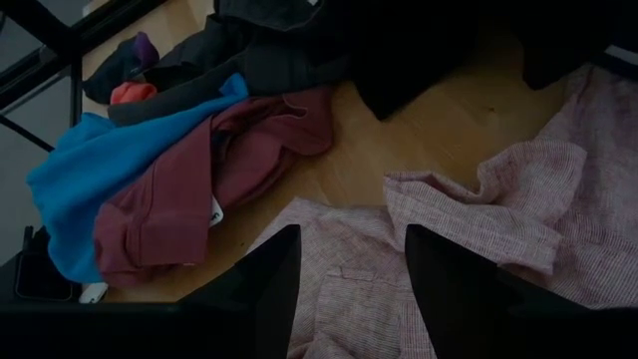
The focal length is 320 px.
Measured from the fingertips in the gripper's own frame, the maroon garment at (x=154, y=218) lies 12.8 centimetres left, 4.9 centimetres down and 10.6 centimetres forward.
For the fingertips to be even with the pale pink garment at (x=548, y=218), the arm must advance 5.6 centimetres.
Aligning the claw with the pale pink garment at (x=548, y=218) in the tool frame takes 10.9 centimetres right and 2.2 centimetres down.
